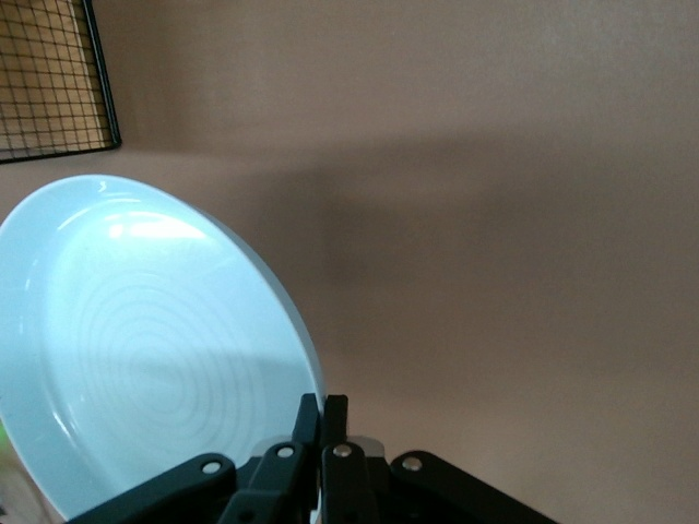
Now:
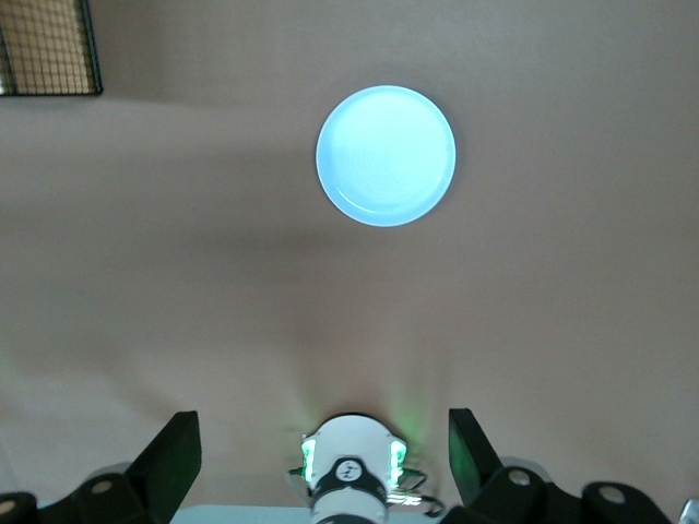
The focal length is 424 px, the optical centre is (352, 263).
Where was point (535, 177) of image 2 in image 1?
out of view
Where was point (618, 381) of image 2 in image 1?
out of view
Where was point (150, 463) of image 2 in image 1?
on the gripper
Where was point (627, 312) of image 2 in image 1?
out of view
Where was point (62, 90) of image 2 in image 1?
[59, 148]
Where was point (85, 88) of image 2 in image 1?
[101, 143]
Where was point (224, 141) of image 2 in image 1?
[253, 199]
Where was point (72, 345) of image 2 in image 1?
hidden
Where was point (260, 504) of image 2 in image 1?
out of view
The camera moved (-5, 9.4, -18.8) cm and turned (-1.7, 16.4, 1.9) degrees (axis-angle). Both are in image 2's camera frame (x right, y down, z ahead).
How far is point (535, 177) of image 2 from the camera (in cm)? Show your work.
In image 1: out of view, so can't triangulate
Depth by eye ≈ 57.5 cm
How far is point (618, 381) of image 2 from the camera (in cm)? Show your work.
In image 1: out of view, so can't triangulate
Depth by eye ≈ 69.4 cm
